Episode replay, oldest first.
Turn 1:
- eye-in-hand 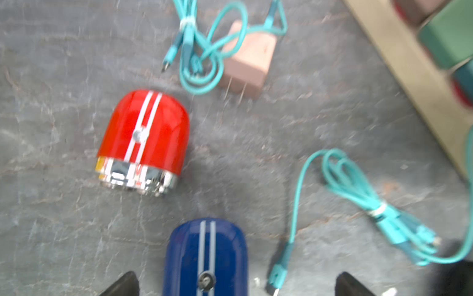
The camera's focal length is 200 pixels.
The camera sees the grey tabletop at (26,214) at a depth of 14.6 centimetres.
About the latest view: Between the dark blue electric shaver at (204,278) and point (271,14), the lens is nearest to the dark blue electric shaver at (204,278).
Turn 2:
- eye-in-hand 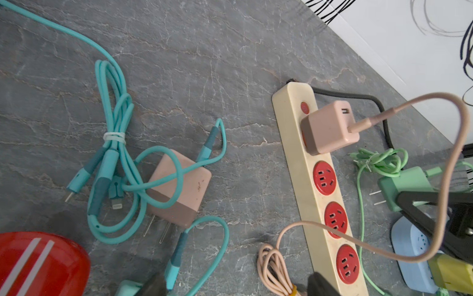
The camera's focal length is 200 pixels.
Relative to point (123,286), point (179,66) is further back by 8.9 centimetres.
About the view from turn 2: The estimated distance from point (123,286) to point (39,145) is 10.6 centimetres.
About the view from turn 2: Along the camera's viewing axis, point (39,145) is 14.0 centimetres out.
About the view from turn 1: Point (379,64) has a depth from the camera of 22.2 centimetres.
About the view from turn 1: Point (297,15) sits 22.6 centimetres from the camera.
